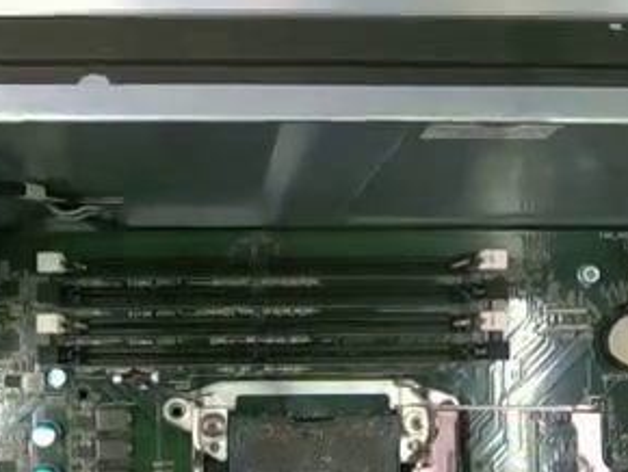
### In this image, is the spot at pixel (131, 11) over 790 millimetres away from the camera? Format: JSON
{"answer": false}

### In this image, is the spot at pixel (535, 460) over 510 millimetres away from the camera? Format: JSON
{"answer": false}

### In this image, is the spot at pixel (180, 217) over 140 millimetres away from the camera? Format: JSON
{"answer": true}

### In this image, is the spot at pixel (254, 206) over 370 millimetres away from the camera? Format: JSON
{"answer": false}

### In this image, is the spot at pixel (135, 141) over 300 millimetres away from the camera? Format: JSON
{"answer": false}

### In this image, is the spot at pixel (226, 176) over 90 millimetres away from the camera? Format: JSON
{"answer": true}

